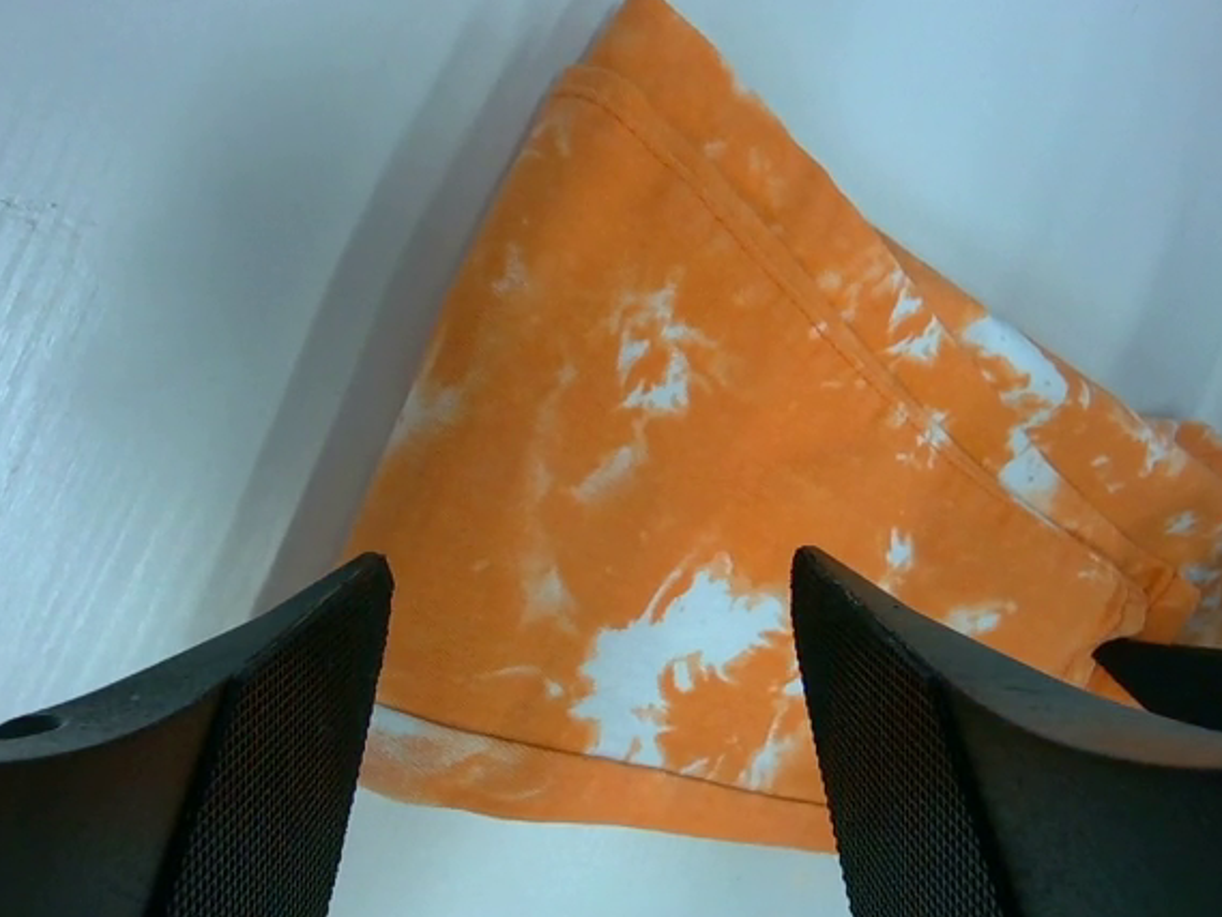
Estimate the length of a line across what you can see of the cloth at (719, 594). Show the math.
Actual size ≈ 20.3 cm
Opposite edges: (543, 819), (959, 291)
Apparent size = √((959 - 543)² + (819 - 291)²) = 672 px
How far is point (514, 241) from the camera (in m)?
0.196
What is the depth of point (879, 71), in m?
0.269
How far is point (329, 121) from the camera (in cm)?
19.3
